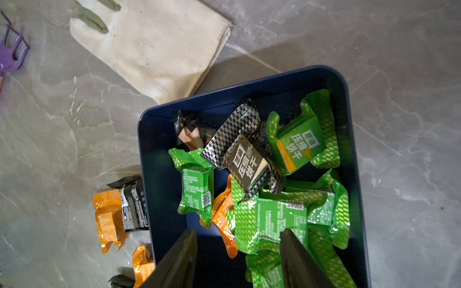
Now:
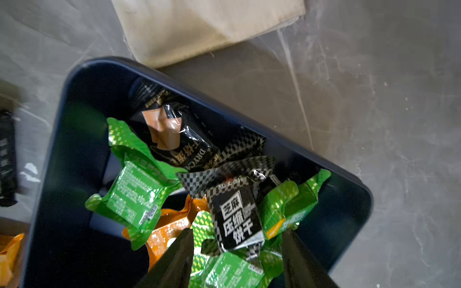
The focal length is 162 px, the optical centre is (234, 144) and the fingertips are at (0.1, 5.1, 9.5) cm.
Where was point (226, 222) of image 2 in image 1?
[239, 168]
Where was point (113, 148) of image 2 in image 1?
[178, 168]
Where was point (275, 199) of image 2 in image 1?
[269, 134]
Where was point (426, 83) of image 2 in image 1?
out of view
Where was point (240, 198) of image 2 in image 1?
[242, 148]
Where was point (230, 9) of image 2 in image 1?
[195, 58]
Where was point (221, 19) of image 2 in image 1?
[194, 66]
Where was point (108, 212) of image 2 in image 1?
[187, 209]
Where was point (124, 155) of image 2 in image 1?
[183, 168]
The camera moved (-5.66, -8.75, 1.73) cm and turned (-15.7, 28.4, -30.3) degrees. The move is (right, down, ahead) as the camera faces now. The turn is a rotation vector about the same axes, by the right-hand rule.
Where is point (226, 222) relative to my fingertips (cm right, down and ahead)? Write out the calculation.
Same point in image 1: (239, 168)
Lens distortion: small
Corrected for the turn = (239, 168) rotated by (15.7, -28.4, 30.3) degrees = (154, 101)
Parallax in y = 101 − 222 = -121 px
Pixels from centre = 101 − 144 = -43 px
Depth = (focal length × move down − pixels from centre × move ahead) ÷ parallax = (162 × (-8.75) − (-43) × 1.73) ÷ (-121) = (-1417.5 − (-74.39)) ÷ (-121) = -1343.11 ÷ (-121) = 11.1 cm
Right of the camera ≈ -0.6 cm
Down from the camera ≈ 5.0 cm
Offset = (right, down, depth) − fingertips = (-0.6, 5.0, 11.1) − (0.1, 5.1, 9.5) = (-0.7, -0.1, 1.6) cm
Between the fingers? no
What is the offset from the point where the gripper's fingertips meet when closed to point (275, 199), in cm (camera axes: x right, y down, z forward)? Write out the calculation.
Same point in image 1: (269, 134)
Lens distortion: small
Corrected for the turn = (269, 134) rotated by (15.7, -28.4, 30.3) degrees = (203, 87)
Parallax in y = 87 − 199 = -112 px
Pixels from centre = 87 − 144 = -57 px
Depth = (focal length × move down − pixels from centre × move ahead) ÷ parallax = (162 × (-8.75) − (-57) × 1.73) ÷ (-112) = (-1417.5 − (-98.61)) ÷ (-112) = -1318.89 ÷ (-112) = 11.8 cm
Right of the camera ≈ 3.0 cm
Down from the camera ≈ 3.7 cm
Offset = (right, down, depth) − fingertips = (3.0, 3.7, 11.8) − (0.1, 5.1, 9.5) = (2.9, -1.4, 2.3) cm
Between the fingers? no
